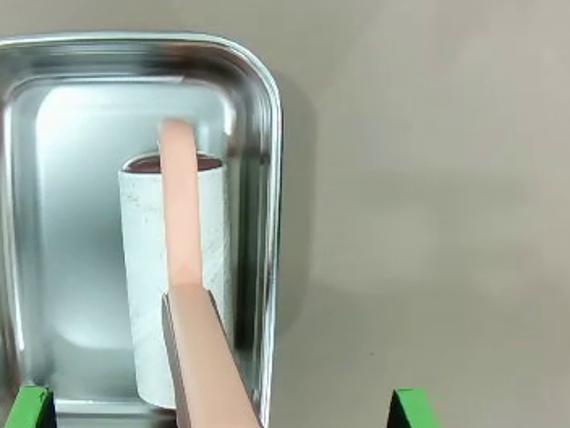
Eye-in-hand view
Q1. How much distance separates the camera from pixel (548, 326) in inches?
A1. 12.4 inches

Q2. Let me know the depth of pixel (421, 297). (in inches)
A2. 11.6 inches

Q3. From where this photo was taken, how far away is pixel (133, 208) in inches?
A3. 7.9 inches

Q4. For the log: distance between pixel (392, 329) and pixel (421, 297) in inches?
A4. 0.9 inches

Q5. How far away from the viewer does pixel (130, 44) sit in inches?
A5. 7.8 inches

Q6. Are the camera and pixel (425, 99) separated by more than 20 inches? Reply YES or NO.
A6. NO

